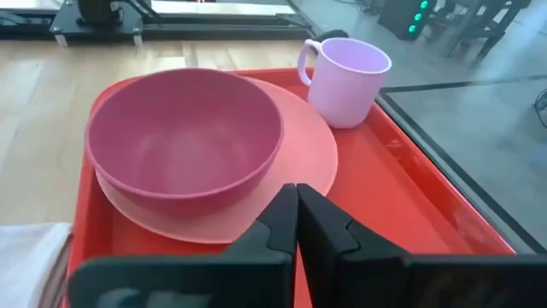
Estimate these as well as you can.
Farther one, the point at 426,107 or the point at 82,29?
point at 426,107

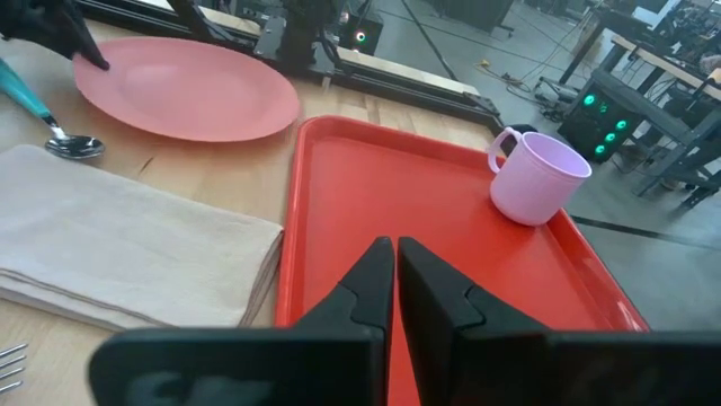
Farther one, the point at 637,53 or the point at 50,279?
point at 637,53

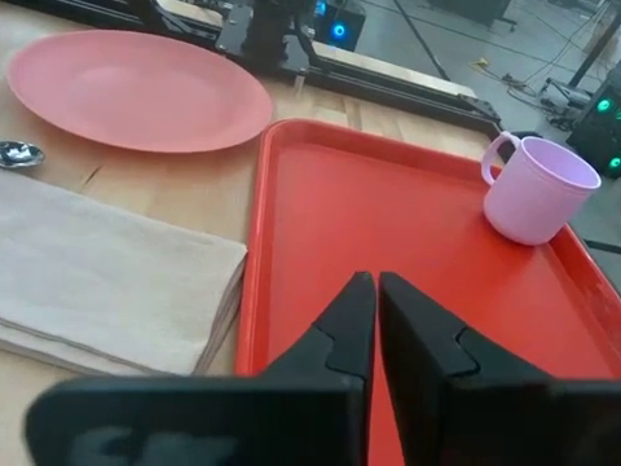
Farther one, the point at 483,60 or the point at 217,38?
point at 483,60

